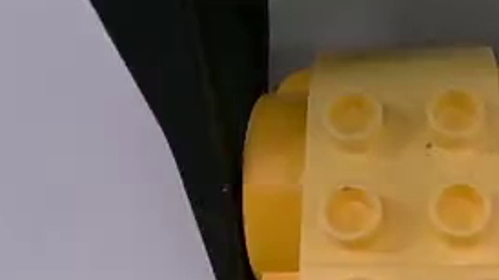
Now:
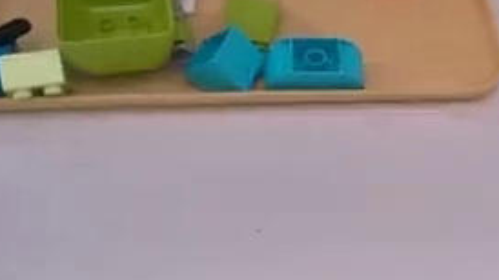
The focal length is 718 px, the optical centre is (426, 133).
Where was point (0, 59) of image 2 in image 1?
out of view
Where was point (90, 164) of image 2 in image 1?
out of view
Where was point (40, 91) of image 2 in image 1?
out of view
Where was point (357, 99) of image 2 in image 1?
out of view
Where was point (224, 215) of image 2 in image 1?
out of view
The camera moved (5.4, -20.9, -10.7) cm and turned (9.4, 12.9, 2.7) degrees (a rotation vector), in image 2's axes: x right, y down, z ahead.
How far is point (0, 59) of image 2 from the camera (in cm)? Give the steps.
In image 1: out of view, so can't triangulate
Depth ≈ 39.8 cm
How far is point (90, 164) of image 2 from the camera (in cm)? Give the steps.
In image 1: out of view, so can't triangulate
Depth ≈ 40.6 cm
